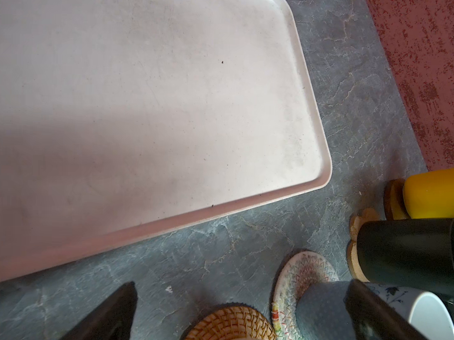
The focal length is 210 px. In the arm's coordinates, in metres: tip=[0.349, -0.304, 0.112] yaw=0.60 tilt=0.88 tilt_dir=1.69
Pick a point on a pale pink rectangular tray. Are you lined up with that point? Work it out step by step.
Pale pink rectangular tray: pixel (131, 120)
Going straight down, the gripper lands at: (179, 269)
Gap right in the picture ≈ -0.051 m
Gap up in the picture ≈ 0.113 m
Picture right, in the arm's axes = (cos(yaw), sin(yaw)) = (cos(0.60), sin(0.60)) = (0.825, 0.565)
Picture up, in the arm's axes = (-sin(yaw), cos(yaw)) = (-0.565, 0.825)
Move = gap right × picture right + gap up × picture up = -0.051 × (0.825, 0.565) + 0.113 × (-0.565, 0.825) = (-0.106, 0.064) m
New position = tip + move = (0.349, -0.304) + (-0.106, 0.064) = (0.243, -0.240) m
Distance to move = √((-0.106)² + 0.064²) = 0.124 m
Lined up (within 0.02 m)? 0.124 ≥ 0.02, so no
